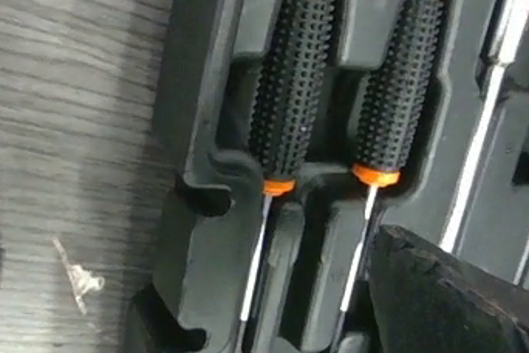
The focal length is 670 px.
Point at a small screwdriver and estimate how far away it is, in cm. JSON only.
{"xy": [285, 109], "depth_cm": 14.3}
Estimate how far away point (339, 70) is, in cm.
15.7
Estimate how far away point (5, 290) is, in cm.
15.9
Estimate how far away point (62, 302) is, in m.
0.167
